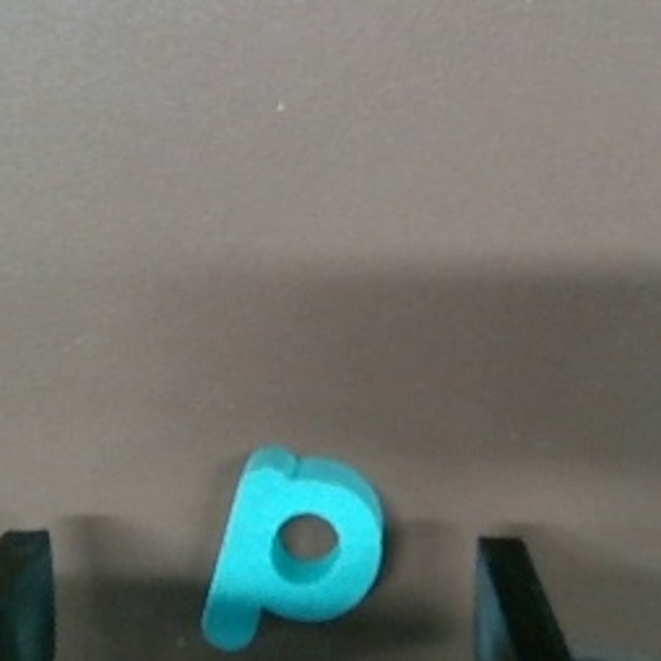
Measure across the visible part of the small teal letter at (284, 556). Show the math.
True span: about 2.4 cm
Opposite edges: (225, 540), (373, 580)
Span in the image = sqrt((373 - 225)^2 + (580 - 540)^2) = 153 px
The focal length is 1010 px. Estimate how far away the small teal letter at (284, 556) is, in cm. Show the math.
Depth = focal length * true span / span in the image = 1010 * 2.4 / 153 = 15.8 cm
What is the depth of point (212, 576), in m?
0.166
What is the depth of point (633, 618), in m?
0.164
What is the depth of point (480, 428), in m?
0.160
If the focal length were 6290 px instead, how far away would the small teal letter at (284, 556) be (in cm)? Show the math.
Depth = focal length * true span / span in the image = 6290 * 2.4 / 153 = 98.7 cm
